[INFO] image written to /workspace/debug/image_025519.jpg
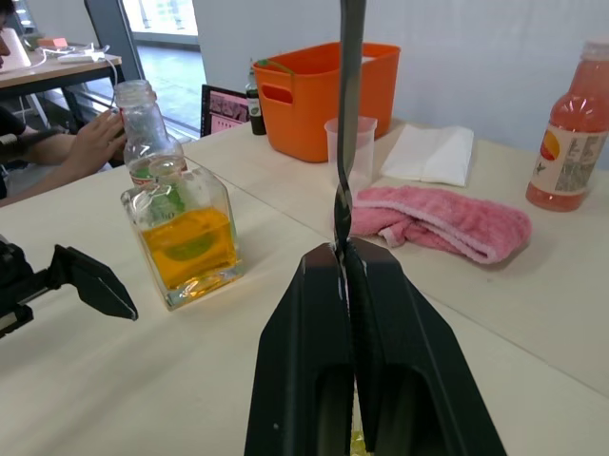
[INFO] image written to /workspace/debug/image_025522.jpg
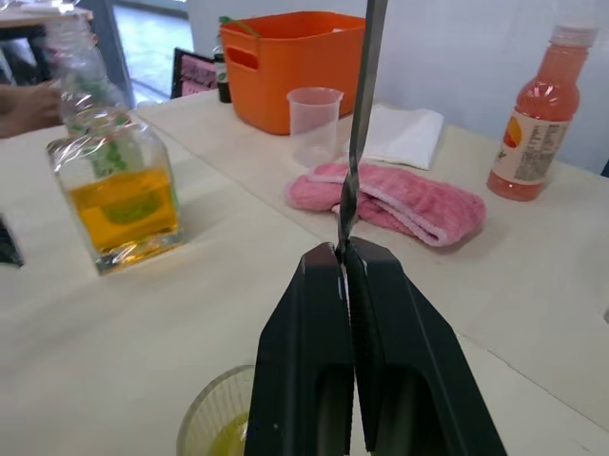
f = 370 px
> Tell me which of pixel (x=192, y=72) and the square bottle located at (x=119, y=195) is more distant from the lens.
Pixel (x=192, y=72).
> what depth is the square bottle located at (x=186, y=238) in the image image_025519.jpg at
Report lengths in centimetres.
About 35.0 cm.
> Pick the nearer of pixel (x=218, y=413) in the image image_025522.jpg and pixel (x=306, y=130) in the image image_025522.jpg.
Pixel (x=218, y=413) in the image image_025522.jpg.
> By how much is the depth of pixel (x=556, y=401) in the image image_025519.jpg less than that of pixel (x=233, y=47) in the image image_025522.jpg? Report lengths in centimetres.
29.9 cm.
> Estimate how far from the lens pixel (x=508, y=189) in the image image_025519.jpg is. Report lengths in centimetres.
About 52.5 cm.
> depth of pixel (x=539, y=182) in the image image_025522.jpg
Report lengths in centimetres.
About 46.0 cm.
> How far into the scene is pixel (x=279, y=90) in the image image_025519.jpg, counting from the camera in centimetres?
About 59.6 cm.
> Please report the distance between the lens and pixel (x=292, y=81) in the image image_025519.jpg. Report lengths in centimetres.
About 55.5 cm.
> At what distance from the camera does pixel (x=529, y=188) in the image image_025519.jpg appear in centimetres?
About 49.5 cm.
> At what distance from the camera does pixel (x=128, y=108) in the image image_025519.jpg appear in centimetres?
About 36.6 cm.
